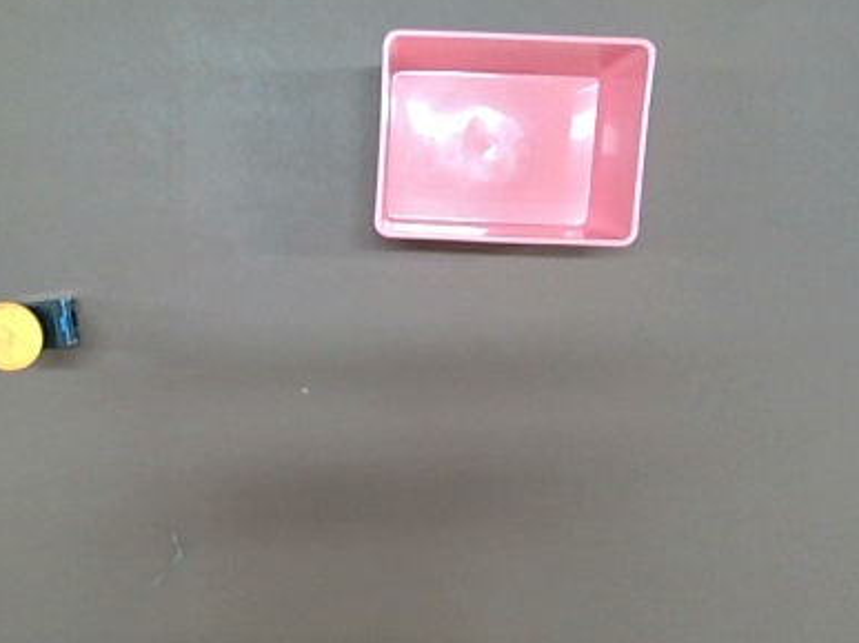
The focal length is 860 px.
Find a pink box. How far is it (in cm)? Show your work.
Location: (620, 143)
Edge pixels: (380, 133), (644, 145)
Size in pixels = sqrt((644 - 380)^2 + (145 - 133)^2) = 264 px
Actual size ≈ 15.0 cm
Distance = focal length * actual size / size in pixels = 860 * 15.0 / 264 = 48.9 cm
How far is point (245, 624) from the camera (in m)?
0.595
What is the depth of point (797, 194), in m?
0.531
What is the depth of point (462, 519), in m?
0.577
